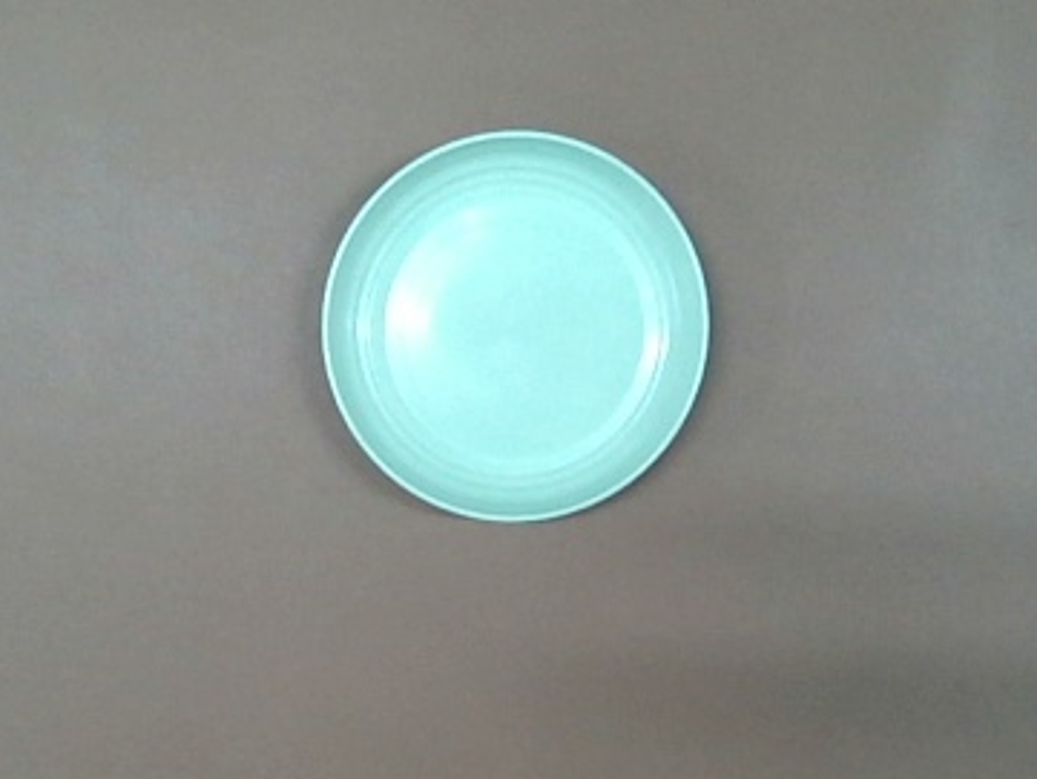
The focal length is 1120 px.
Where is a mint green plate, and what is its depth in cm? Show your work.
Location: (515, 323)
Opposite edges: (323, 326), (708, 326)
Size in the image = 708 - 323 = 385 px
True size ≈ 20.0 cm
Depth = focal length × true size / size in the image = 1120 × 20.0 / 385 = 58.2 cm
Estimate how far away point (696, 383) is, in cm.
57.6
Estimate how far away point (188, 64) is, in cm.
58.7
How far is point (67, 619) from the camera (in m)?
0.625
